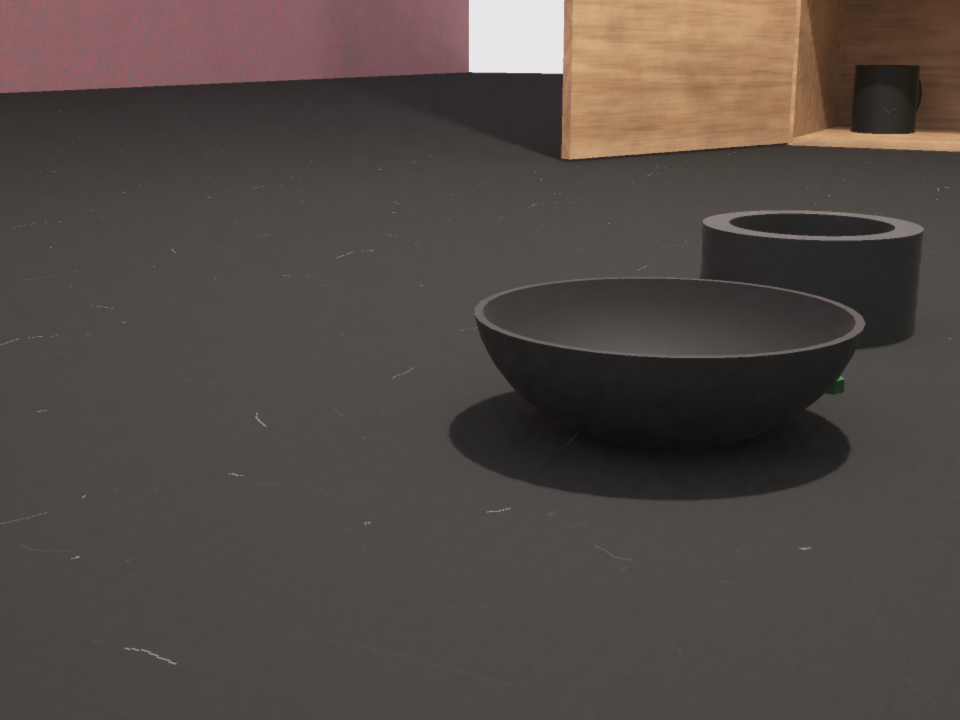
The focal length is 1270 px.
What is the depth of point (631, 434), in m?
0.403
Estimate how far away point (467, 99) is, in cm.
290.9
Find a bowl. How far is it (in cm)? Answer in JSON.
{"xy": [667, 384], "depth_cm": 38.0}
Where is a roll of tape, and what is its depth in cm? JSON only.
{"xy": [824, 261], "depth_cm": 55.2}
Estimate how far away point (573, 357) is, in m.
0.386
